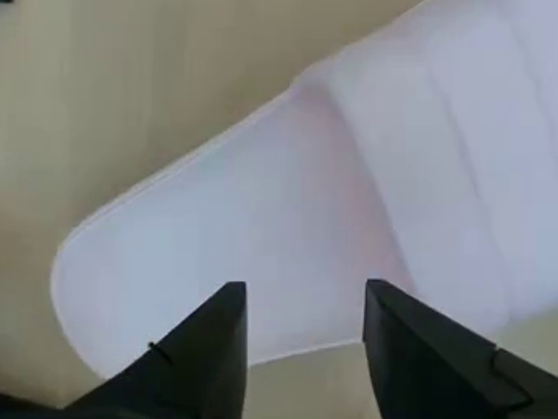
farther object (point x=167, y=369 | point x=8, y=358) ... point x=8, y=358
point x=193, y=29 depth ... 19.3 cm
camera-to-point x=170, y=308 distance ... 19.7 cm
